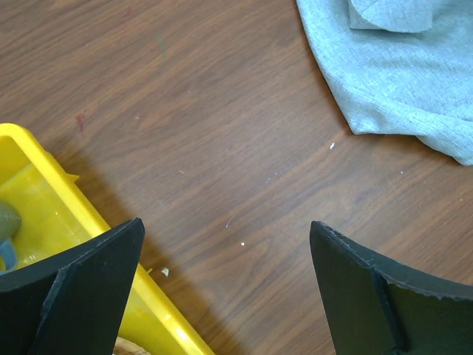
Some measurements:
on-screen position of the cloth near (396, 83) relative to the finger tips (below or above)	above
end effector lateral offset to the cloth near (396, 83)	right by 194 mm
